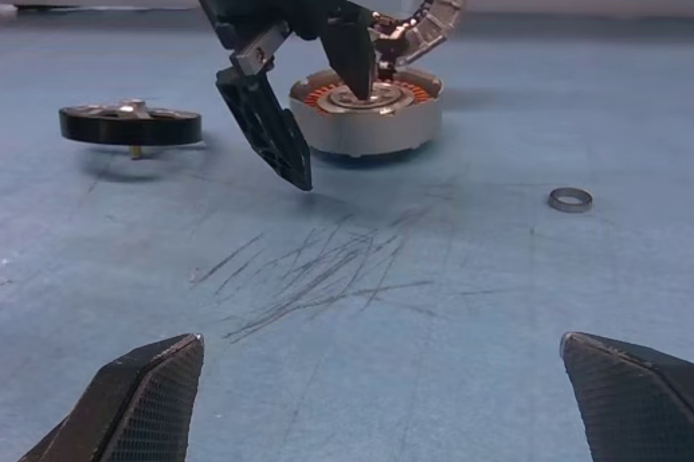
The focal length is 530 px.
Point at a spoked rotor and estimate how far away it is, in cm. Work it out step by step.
Position in the image: (132, 124)
Opposite edges: (63, 136), (201, 121)
Apparent span = √((201 - 63)² + (136 - 121)²) = 139 px
True span ≈ 8.4 cm
Depth = focal length × true span / apparent span = 530 × 8.4 / 139 = 32.0 cm
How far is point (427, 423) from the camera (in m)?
0.18
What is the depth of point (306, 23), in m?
0.25
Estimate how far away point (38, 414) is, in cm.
19.2
